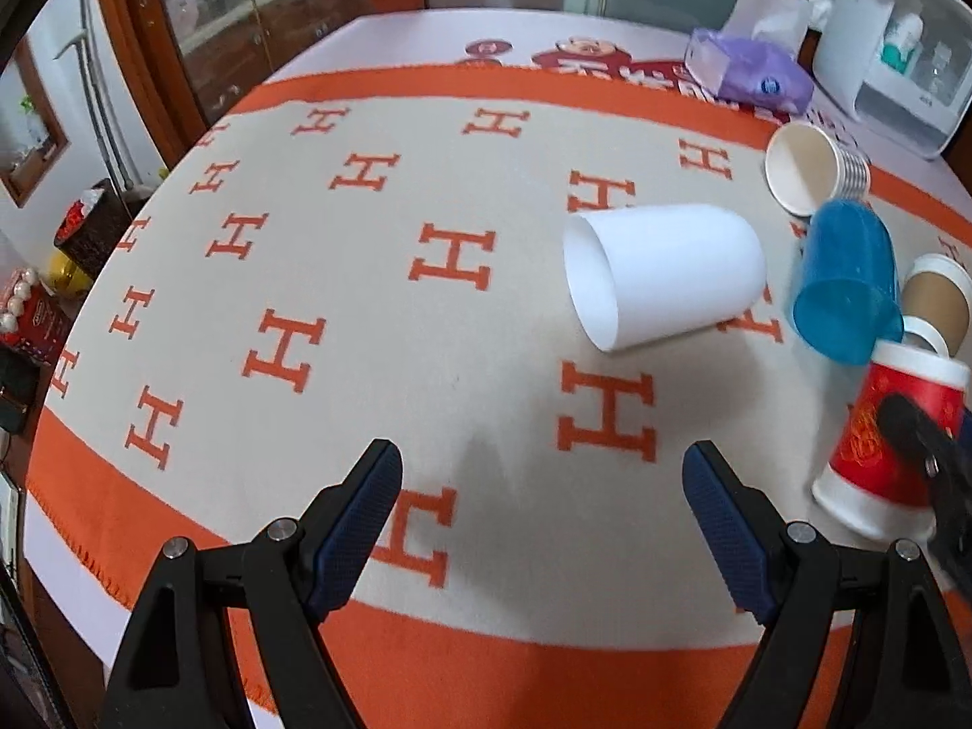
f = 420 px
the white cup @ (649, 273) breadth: 6.0 centimetres.
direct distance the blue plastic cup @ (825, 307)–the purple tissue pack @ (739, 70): 29.9 centimetres.
